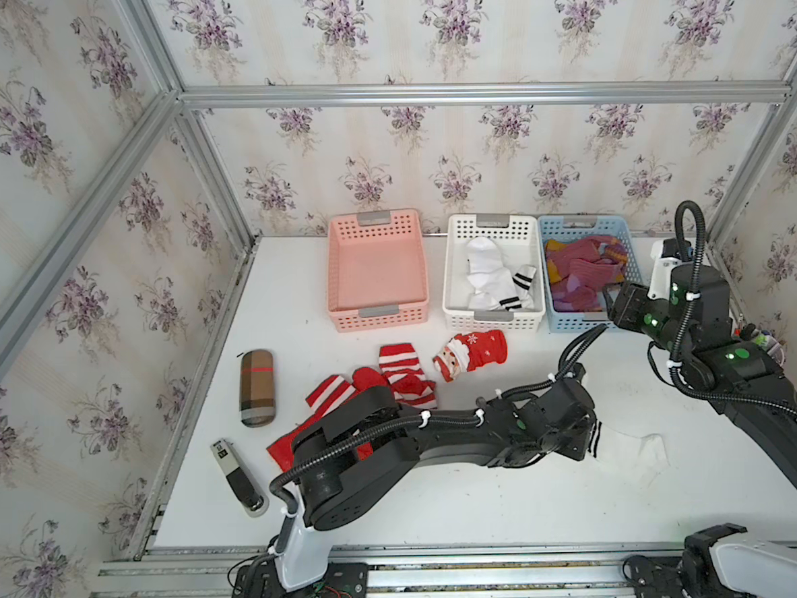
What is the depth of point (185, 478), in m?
0.86
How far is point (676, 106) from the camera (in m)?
1.02
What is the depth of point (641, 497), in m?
0.84
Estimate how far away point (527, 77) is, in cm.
97.9
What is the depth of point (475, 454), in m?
0.59
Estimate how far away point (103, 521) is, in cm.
77.3
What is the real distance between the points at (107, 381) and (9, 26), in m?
0.51
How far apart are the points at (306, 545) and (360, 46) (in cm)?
82.3
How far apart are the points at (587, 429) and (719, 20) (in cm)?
77.0
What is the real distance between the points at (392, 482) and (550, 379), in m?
0.28
